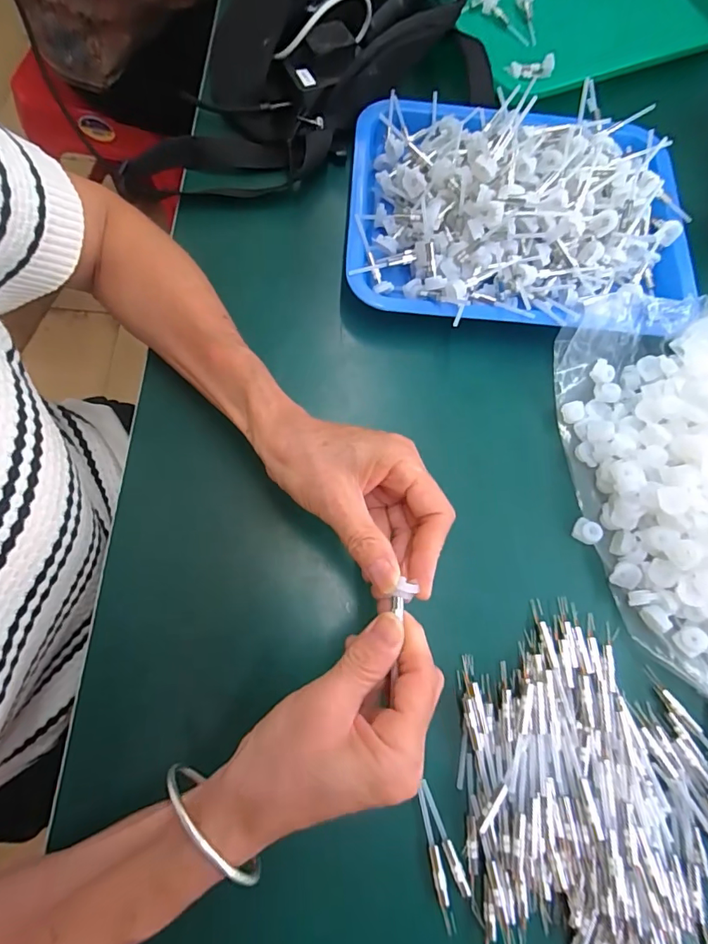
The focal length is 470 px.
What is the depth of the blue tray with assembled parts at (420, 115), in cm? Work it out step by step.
Edge pixels: (347, 210), (686, 236)
Physical size ≈ 27.8 cm
Size in pixels = sqrt((686 - 347)^2 + (236 - 210)^2) = 340 px
Distance = focal length * physical size / size in pixels = 470 * 27.8 / 340 = 38.4 cm
